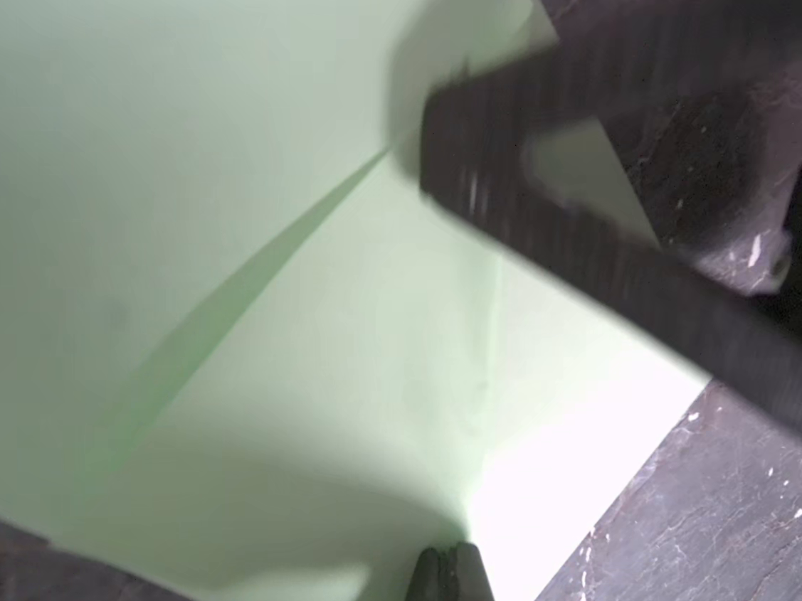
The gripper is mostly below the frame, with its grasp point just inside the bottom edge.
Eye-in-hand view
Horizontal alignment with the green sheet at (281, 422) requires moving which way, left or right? Left, that's it.
